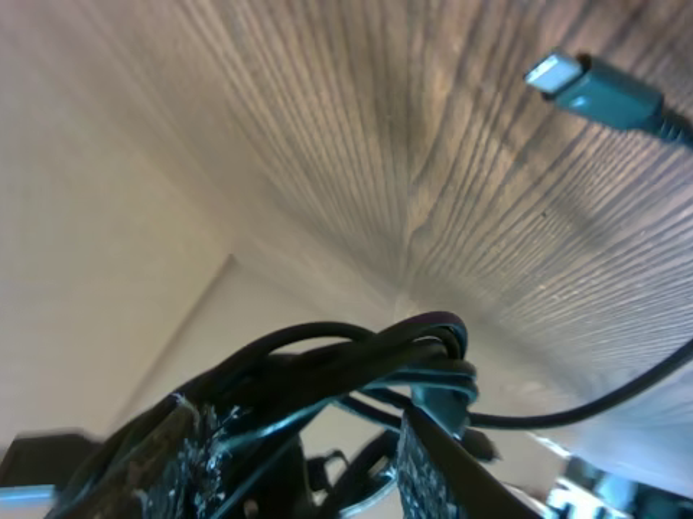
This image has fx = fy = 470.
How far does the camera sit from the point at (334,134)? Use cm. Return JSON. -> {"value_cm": 23.0}
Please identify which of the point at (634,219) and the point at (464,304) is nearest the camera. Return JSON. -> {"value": "point at (634,219)"}
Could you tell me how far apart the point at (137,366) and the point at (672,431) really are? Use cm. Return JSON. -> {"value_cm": 80.5}
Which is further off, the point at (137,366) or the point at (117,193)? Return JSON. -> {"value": "point at (137,366)"}
